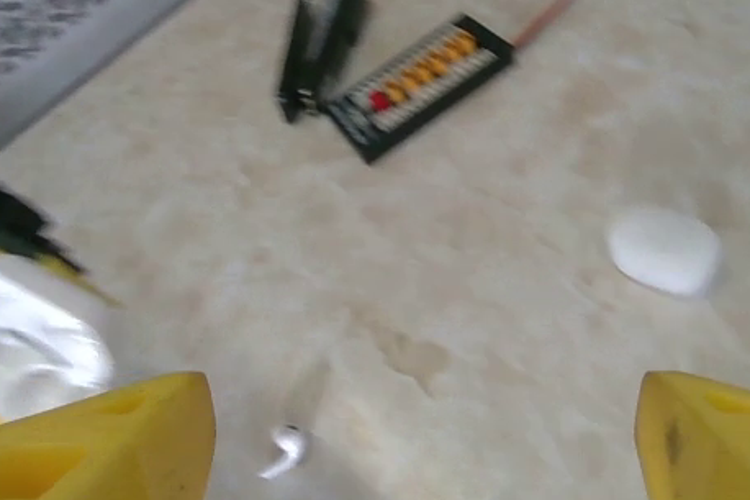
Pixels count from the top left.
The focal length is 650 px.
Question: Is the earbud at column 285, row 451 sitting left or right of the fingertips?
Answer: Left, no doubt.

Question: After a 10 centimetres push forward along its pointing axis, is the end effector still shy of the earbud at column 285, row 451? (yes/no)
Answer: Yes.

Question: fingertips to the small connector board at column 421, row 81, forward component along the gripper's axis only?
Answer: The small connector board at column 421, row 81 is 40.9 centimetres ahead.

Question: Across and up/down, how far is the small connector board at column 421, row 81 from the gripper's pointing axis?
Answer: Move 0.1 centimetres to the right and 9.0 centimetres down.

